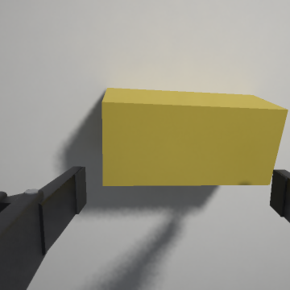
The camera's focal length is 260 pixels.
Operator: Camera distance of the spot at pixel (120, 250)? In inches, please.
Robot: 9.1
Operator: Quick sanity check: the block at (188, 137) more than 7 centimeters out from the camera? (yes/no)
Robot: yes
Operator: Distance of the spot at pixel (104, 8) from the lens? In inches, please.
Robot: 6.4
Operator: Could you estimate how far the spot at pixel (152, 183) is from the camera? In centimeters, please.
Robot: 15.6
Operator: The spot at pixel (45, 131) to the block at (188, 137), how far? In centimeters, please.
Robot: 10.1
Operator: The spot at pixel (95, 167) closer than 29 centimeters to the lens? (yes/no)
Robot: yes
